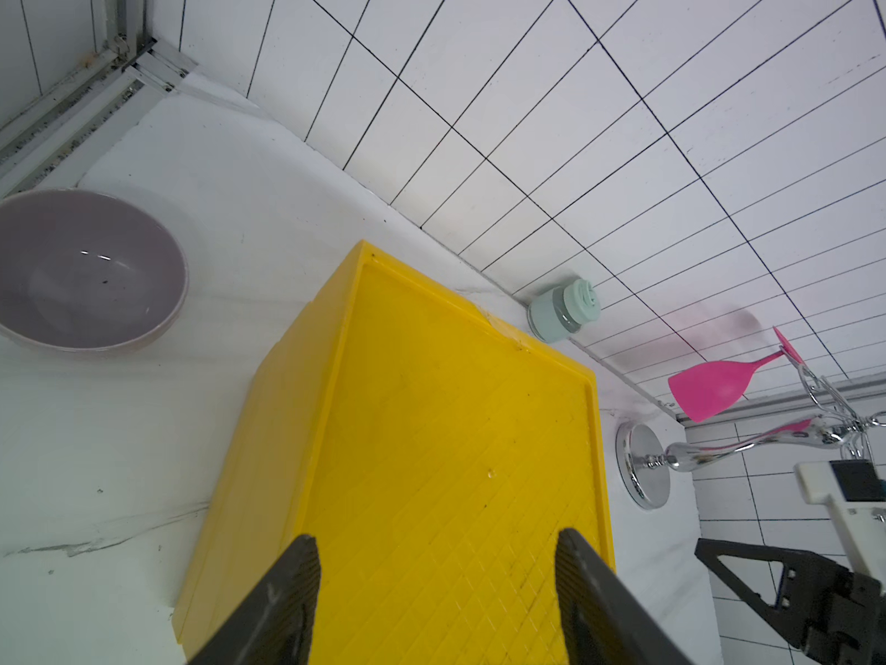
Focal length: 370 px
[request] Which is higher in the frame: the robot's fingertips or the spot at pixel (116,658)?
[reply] the robot's fingertips
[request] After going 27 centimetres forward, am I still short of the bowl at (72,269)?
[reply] no
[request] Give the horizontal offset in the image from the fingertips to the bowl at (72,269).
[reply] left 27.4 centimetres
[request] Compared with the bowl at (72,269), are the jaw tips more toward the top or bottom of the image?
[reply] bottom
